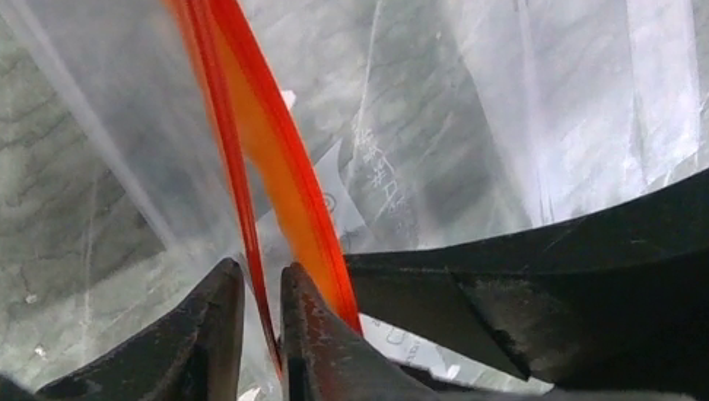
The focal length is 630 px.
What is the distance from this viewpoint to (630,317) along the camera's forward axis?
0.476 ft

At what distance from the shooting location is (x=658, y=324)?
144 millimetres

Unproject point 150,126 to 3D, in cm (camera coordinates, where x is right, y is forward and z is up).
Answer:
(-4.6, 13.8, 1.7)

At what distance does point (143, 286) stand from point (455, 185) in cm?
11.4

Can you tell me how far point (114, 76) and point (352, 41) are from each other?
2.56 inches

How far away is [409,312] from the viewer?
181 millimetres

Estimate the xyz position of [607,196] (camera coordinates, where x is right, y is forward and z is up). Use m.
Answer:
(0.114, 0.299, 0.002)

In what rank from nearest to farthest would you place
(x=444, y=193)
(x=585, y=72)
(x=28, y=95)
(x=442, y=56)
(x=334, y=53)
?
(x=28, y=95) → (x=334, y=53) → (x=442, y=56) → (x=444, y=193) → (x=585, y=72)

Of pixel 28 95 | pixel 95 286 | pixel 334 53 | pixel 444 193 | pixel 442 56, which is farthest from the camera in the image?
pixel 444 193

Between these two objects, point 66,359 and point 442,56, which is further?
point 442,56

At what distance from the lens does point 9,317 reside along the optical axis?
0.436 ft

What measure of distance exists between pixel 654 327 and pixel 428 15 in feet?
0.324

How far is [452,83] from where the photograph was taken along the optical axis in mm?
199

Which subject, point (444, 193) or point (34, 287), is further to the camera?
point (444, 193)

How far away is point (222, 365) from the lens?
0.306 feet

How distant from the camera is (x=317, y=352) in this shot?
90 millimetres

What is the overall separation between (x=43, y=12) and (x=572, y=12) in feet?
0.582

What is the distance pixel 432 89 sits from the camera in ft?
0.638

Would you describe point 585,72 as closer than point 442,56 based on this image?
No

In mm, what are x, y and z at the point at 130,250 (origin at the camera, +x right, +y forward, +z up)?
(-54, 147, -12)

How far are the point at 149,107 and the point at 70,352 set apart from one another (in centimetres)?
6.3

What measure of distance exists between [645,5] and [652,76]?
3.8cm

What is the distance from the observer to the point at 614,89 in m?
0.266
